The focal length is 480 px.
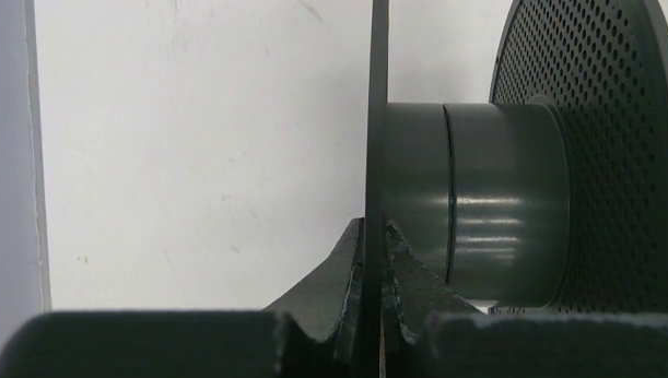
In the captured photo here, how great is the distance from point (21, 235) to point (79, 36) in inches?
7.23

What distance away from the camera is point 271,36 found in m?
0.369

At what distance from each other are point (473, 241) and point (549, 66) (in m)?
0.071

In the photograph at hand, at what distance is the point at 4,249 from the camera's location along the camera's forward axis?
0.438 meters

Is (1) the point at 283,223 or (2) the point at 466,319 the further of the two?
(1) the point at 283,223

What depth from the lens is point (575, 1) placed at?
14.3 centimetres

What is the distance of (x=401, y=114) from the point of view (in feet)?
0.534

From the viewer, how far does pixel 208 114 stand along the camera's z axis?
0.383 m

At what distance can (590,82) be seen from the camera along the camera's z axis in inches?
5.31

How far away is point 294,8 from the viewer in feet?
1.196

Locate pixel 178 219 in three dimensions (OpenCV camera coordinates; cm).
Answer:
(-12.1, 2.3, 38.5)

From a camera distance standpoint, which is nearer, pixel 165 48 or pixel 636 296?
pixel 636 296

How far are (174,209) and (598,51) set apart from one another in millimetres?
332

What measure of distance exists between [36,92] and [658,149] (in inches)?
19.40

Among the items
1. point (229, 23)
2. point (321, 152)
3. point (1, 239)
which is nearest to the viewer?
point (321, 152)

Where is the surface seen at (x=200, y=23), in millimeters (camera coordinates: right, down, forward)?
(-109, -135, 392)

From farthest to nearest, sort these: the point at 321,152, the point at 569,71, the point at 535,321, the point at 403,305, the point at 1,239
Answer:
the point at 1,239 → the point at 321,152 → the point at 569,71 → the point at 403,305 → the point at 535,321

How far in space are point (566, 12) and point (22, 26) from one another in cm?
49.0

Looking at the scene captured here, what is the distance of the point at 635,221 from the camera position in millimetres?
113

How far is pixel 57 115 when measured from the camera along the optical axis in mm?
436

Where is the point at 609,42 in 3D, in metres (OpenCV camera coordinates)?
(0.077, -0.041, 0.123)

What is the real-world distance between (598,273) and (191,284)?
312 mm

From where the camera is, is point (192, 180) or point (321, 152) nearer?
point (321, 152)
